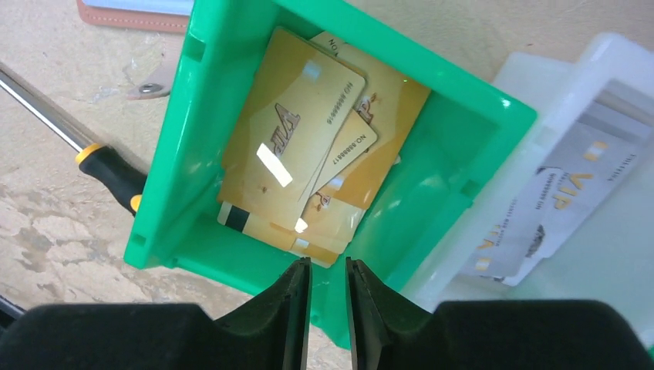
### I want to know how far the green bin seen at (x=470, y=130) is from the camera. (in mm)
137 millimeters

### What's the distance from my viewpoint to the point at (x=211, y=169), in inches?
7.4 inches

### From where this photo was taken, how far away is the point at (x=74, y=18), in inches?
7.2 inches

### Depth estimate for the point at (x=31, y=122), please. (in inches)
8.4 inches

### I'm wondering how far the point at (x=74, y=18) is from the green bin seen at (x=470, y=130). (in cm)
21.5 centimeters

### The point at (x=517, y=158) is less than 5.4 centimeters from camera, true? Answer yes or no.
no

